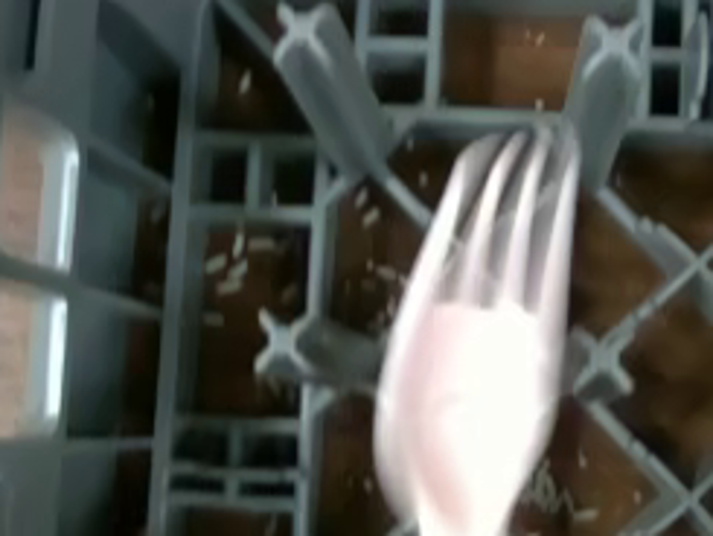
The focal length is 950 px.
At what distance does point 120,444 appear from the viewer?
0.716 feet

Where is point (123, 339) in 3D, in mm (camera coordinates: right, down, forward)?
(-53, 17, 226)

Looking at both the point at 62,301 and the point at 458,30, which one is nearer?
the point at 62,301

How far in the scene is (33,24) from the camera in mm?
187

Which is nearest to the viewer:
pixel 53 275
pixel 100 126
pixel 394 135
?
pixel 53 275

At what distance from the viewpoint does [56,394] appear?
19.0cm

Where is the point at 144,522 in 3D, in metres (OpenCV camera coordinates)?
(-0.051, 0.062, 0.232)

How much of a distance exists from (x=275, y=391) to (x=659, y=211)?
4.21 inches

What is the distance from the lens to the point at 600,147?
0.196 meters

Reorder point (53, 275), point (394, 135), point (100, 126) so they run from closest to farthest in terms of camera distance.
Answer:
point (53, 275) → point (100, 126) → point (394, 135)

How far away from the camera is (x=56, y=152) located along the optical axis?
7.60 inches

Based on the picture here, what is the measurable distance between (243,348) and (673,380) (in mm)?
109

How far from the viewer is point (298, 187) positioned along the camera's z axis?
0.247 m

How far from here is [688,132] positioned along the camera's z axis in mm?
226

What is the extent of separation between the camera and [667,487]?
0.690ft

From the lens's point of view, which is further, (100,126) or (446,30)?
(446,30)

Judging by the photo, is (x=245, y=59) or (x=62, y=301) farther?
(x=245, y=59)

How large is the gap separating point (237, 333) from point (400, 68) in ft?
0.259

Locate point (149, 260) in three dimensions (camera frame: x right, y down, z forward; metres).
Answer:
(-0.049, -0.001, 0.238)

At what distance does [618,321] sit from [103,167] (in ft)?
0.406

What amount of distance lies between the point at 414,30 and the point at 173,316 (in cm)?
9.5

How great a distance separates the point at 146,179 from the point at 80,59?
1.45 inches

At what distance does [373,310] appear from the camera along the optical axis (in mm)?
241
